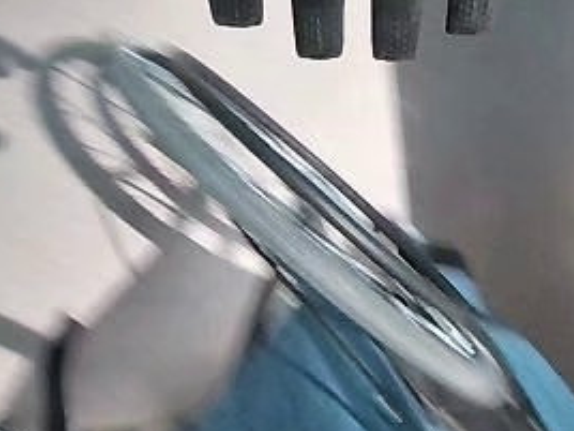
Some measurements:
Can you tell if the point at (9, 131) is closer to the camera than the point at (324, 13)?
no
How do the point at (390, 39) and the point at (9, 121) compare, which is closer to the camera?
the point at (390, 39)
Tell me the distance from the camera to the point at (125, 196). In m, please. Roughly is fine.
0.88 m
